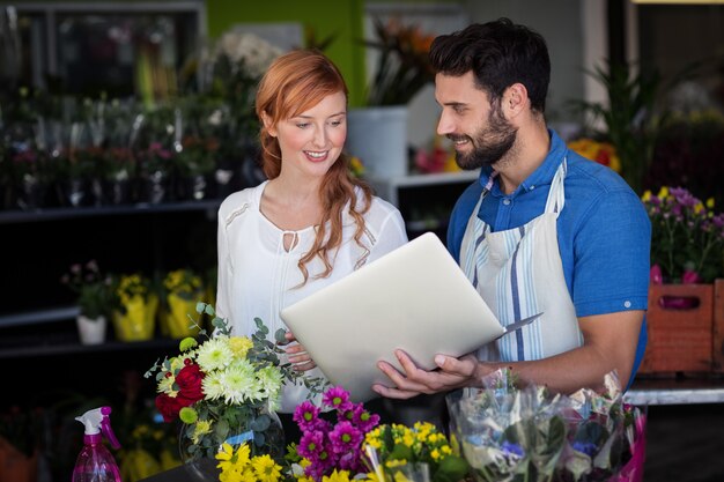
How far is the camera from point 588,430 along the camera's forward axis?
1.71 metres

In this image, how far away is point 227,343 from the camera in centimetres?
206

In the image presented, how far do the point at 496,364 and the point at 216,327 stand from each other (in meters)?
0.56

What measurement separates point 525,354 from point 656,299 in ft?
2.70

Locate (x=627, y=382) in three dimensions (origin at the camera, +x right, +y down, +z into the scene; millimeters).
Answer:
(544, 289, 2328)

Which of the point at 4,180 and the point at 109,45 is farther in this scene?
the point at 109,45

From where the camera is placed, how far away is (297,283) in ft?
8.59

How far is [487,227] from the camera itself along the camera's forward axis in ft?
8.36

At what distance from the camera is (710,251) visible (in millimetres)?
3115

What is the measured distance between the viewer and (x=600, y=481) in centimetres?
170

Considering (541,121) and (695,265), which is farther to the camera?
(695,265)

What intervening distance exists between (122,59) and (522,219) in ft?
23.0

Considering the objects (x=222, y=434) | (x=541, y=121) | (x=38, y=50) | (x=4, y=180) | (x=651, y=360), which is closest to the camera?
(x=222, y=434)

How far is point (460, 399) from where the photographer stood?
1739 mm

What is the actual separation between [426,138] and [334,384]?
7.80 meters

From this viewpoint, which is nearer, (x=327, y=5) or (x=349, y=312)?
(x=349, y=312)

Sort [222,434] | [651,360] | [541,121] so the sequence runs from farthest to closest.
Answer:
[651,360] > [541,121] > [222,434]

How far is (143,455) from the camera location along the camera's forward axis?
4422 mm

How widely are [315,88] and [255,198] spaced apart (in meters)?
0.36

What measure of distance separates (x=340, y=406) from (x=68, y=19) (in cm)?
742

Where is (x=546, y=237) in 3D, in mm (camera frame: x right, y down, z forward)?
(383, -7, 2355)

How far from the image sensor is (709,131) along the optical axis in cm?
512

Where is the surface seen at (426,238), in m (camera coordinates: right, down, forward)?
(0.11, 0.00, 1.95)
